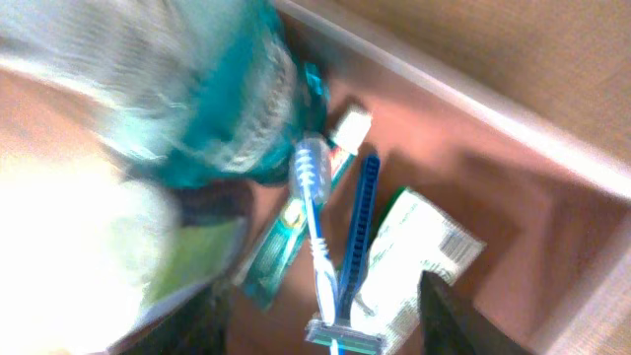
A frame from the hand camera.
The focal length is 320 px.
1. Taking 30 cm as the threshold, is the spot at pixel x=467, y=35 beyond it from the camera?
No
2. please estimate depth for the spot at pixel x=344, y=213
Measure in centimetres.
Depth: 21.8 cm.
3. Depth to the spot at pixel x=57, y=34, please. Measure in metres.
The depth is 0.060 m.
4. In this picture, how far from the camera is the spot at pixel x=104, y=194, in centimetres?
Somewhere near 14.3 cm.
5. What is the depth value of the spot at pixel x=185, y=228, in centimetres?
The spot at pixel x=185, y=228 sits about 15.2 cm away.
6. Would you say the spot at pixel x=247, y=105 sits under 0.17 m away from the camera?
Yes
